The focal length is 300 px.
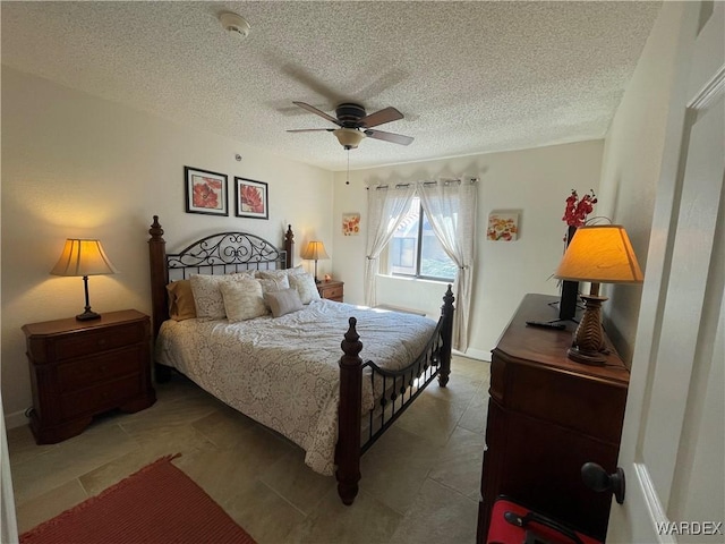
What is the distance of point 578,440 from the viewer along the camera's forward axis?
1.07 m

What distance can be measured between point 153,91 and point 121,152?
2.19ft

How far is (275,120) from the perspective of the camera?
8.82 feet

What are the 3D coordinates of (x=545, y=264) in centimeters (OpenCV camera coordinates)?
(202, -8, 327)

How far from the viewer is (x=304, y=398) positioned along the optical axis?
177 centimetres

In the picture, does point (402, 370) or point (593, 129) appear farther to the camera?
point (593, 129)

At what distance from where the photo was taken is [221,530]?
1.50 meters

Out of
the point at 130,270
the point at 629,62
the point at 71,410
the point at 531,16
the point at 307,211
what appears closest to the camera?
the point at 531,16

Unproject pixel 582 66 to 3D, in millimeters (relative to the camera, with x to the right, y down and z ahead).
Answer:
(1314, -1227, 1765)

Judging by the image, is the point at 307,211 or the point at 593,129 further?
the point at 307,211

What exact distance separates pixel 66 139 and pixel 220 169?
122 cm

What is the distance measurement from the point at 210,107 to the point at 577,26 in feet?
8.33

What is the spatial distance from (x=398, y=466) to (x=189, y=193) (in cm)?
307

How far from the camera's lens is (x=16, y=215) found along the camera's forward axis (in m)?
2.08

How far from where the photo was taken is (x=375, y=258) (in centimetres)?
445

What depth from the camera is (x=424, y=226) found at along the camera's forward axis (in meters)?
4.18

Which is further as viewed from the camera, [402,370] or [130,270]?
[130,270]

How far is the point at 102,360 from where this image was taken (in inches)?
87.1

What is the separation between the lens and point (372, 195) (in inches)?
172

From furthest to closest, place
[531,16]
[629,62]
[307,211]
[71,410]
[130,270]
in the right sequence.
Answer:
1. [307,211]
2. [130,270]
3. [71,410]
4. [629,62]
5. [531,16]

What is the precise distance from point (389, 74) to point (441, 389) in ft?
8.99

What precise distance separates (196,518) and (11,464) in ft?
4.44

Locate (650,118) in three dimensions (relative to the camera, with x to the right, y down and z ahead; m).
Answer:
(1.36, -0.72, 1.40)
